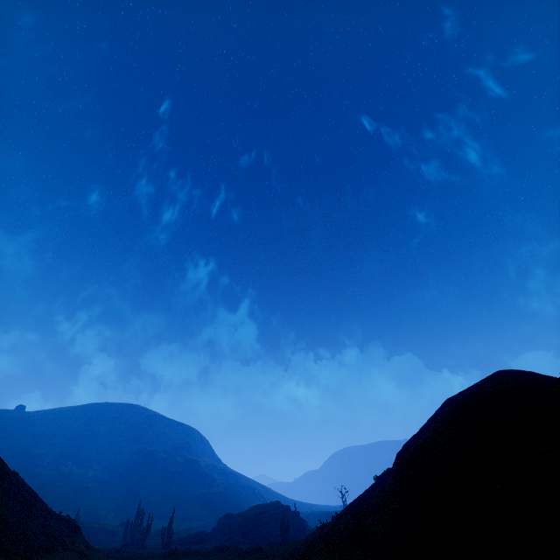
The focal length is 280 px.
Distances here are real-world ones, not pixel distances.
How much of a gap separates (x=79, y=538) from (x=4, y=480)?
767cm

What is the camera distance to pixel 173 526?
62.3 metres

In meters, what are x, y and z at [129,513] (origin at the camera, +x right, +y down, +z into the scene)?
(-35.51, 54.86, 65.88)

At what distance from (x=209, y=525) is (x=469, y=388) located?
8417 cm

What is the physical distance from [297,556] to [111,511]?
77.3 meters

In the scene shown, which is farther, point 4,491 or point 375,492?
point 4,491

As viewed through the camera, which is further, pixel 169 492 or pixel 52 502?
pixel 169 492

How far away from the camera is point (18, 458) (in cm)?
7831

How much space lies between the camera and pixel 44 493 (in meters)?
66.0

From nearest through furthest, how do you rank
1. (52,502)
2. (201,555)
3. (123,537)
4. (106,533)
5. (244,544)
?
(201,555), (244,544), (123,537), (106,533), (52,502)

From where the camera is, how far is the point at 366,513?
27.9 ft

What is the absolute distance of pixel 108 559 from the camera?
17.7 metres

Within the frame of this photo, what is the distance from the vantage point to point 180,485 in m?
77.8

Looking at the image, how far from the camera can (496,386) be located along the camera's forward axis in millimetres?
4664

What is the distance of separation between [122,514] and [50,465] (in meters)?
31.1

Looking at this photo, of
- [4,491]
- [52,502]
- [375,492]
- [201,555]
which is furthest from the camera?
[52,502]

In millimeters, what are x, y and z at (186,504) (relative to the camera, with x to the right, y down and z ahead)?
(-23505, 56610, 70625)

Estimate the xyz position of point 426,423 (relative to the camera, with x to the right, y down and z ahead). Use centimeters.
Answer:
(251, 246, 479)

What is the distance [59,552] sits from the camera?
1430cm

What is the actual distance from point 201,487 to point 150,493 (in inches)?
539

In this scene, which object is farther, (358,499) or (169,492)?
(169,492)

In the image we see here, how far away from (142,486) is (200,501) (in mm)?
16977

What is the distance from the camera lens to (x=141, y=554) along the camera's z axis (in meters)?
26.1
